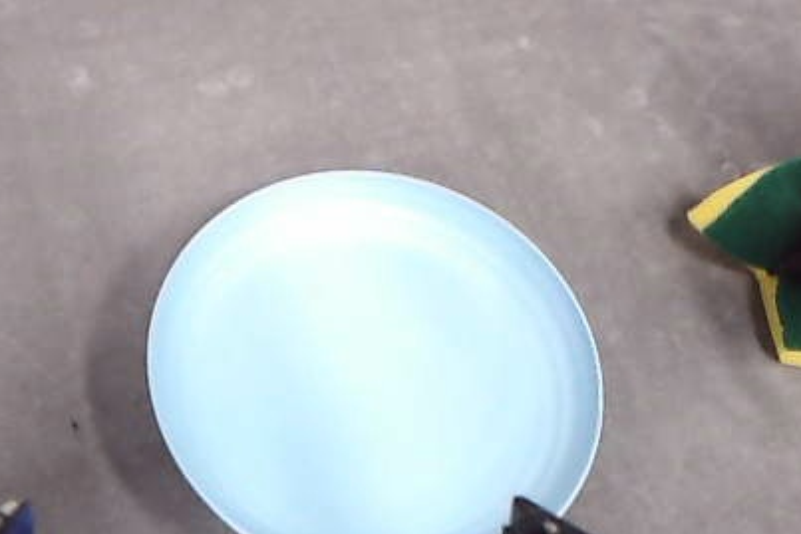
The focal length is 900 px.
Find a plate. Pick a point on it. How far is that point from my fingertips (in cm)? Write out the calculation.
Where the fingertips would meet: at (269, 531), depth ~ 13.3 cm
Plate: at (374, 378), depth ~ 41.6 cm
Forward = object depth - fingertip depth = 41.6 - 13.3 = 28.3 cm
Right of the fingertips ~ 4.8 cm
Down from the fingertips ~ -1.3 cm
Distance = sqrt(forward**2 + right**2 + down**2) = sqrt(28.3**2 + 4.8**2 + (-1.3)**2) = 28.7 cm
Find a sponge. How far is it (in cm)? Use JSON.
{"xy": [772, 251], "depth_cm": 45.1}
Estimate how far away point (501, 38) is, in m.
0.532
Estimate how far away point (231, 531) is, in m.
0.381
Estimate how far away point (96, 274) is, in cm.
43.2
